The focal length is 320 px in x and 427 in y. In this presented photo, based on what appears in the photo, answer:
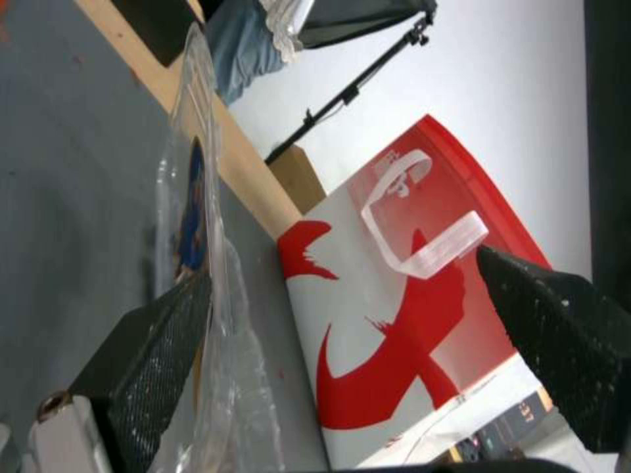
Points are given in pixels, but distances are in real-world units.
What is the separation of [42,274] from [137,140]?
17.4 cm

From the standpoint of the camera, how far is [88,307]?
0.198 m

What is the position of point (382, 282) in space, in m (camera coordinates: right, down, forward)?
(0.085, 0.036, 0.396)

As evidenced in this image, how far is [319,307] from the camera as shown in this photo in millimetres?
441

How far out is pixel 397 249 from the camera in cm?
39.5

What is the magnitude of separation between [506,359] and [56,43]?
19.10 inches

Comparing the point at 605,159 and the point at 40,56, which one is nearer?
the point at 40,56

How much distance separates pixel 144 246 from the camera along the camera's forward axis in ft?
0.874

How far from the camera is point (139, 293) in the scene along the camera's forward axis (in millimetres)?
239

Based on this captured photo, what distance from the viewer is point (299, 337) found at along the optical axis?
456 millimetres

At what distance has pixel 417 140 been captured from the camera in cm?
44.7

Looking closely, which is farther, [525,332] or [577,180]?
[577,180]

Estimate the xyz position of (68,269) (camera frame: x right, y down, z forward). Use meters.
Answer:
(-0.154, 0.012, 0.197)

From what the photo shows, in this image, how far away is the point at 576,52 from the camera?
2683 mm

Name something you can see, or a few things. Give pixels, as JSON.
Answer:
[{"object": "lid", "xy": [200, 197]}]

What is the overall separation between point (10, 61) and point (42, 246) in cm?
12.4

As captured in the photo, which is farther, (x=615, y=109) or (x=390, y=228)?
(x=615, y=109)

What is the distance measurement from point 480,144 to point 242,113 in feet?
6.823
